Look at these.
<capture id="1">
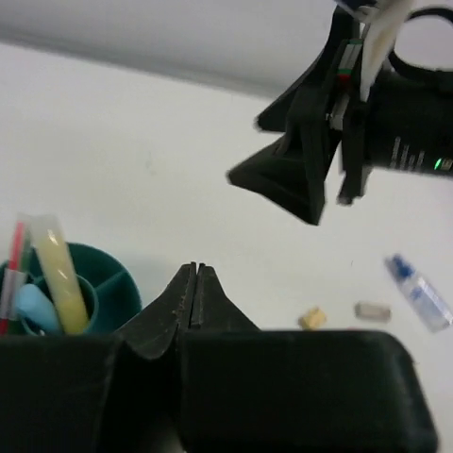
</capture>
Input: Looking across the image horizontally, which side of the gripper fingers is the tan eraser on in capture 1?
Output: right
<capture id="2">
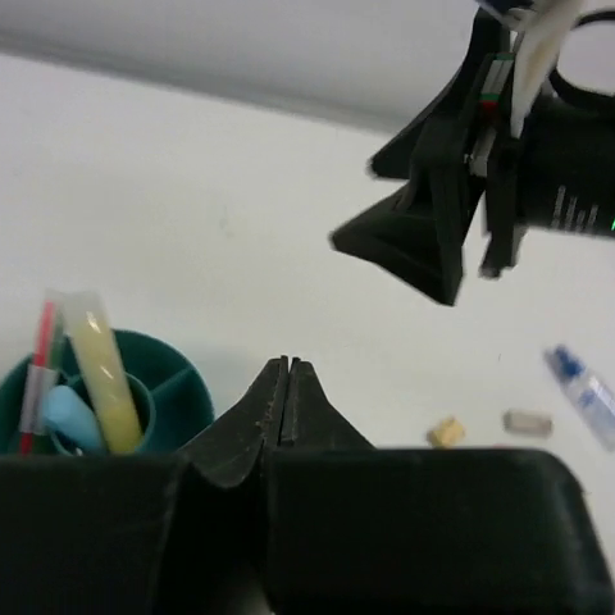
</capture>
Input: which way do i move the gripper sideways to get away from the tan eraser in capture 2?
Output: left
